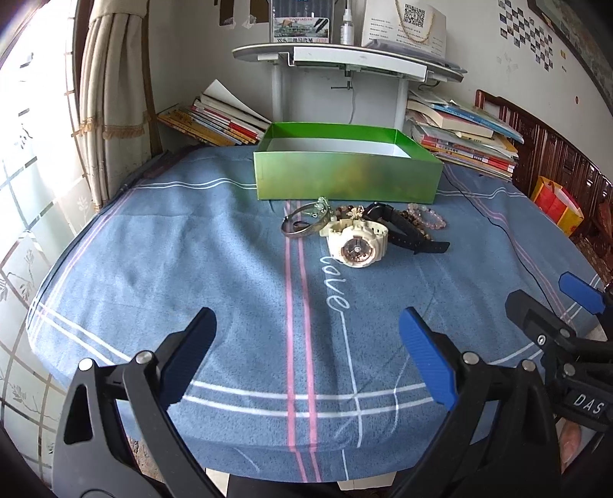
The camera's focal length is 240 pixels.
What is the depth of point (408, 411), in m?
0.122
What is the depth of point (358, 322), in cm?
18.4
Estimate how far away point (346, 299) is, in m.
0.203
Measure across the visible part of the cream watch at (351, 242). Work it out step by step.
Actual size ≈ 5.9 cm
Opposite edges: (327, 240), (386, 245)
Size in pixels = √((386 - 327)² + (245 - 240)²) = 59 px
